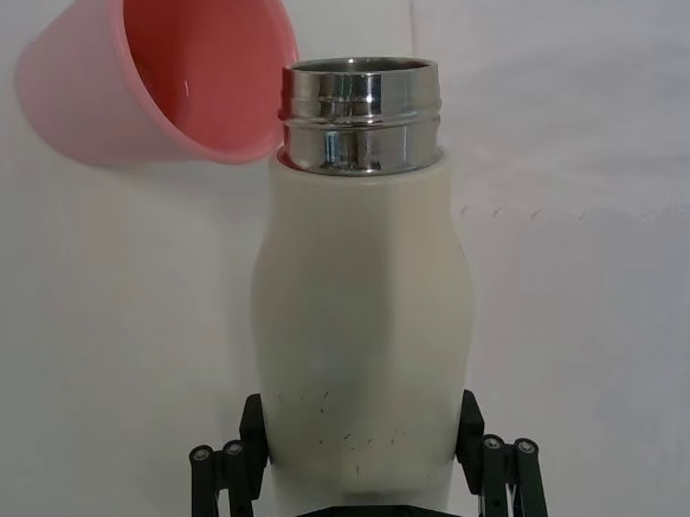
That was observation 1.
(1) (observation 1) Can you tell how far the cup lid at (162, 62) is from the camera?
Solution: 184 mm
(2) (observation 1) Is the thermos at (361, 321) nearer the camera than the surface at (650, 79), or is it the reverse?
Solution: The thermos at (361, 321)
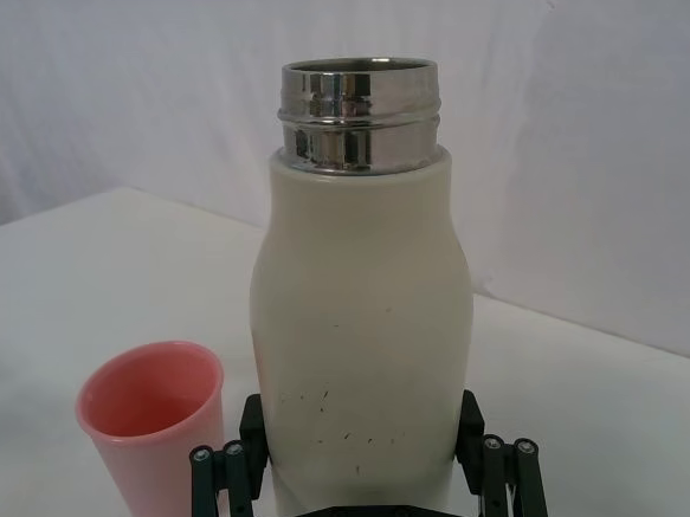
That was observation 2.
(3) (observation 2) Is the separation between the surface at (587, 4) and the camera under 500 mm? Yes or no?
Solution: Yes
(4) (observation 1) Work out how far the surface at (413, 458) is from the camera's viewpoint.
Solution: 138 mm
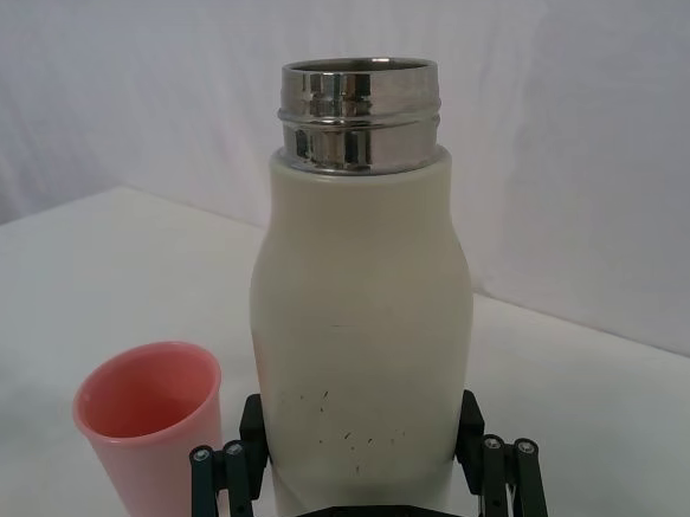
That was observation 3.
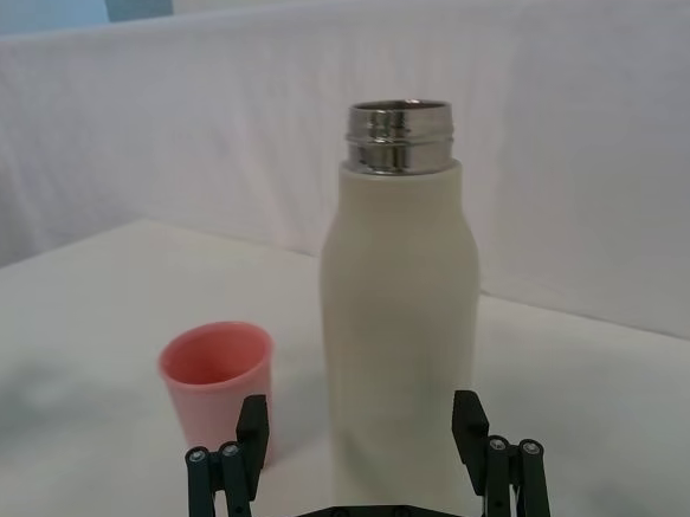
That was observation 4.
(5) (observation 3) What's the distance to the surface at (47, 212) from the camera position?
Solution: 656 mm
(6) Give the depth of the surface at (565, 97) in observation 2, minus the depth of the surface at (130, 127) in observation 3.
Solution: -311 mm
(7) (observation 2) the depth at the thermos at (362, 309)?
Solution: 113 mm
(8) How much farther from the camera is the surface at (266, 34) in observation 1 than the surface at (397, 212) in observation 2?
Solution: 51 mm
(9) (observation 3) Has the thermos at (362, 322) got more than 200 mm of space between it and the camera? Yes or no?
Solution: No
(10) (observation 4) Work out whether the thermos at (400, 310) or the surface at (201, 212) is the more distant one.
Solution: The surface at (201, 212)
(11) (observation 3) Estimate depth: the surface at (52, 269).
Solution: 508 mm
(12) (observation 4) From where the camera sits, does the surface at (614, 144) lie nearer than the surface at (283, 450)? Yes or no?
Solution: No
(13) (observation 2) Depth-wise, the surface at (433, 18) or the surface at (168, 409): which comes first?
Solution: The surface at (168, 409)
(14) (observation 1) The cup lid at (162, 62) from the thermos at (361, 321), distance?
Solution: 140 mm
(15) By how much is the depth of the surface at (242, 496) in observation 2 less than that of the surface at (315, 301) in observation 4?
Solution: 380 mm
